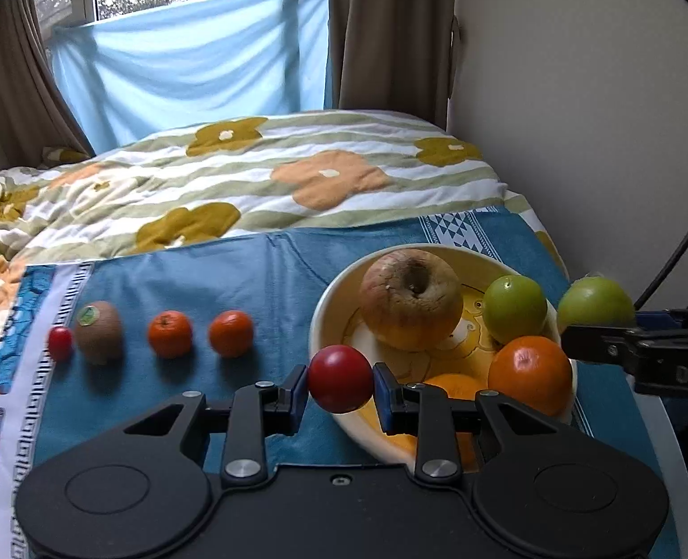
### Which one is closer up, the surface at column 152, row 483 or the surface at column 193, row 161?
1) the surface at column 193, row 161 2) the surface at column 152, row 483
2)

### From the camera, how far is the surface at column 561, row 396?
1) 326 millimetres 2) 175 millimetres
2)

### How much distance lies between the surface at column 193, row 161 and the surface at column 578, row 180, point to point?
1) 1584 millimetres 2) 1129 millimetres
2)

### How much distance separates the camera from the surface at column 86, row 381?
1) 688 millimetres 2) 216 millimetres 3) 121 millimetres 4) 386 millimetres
2)

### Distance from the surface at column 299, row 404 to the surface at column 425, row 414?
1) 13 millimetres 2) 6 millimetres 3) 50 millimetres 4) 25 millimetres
3)

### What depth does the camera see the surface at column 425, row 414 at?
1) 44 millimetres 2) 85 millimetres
2)

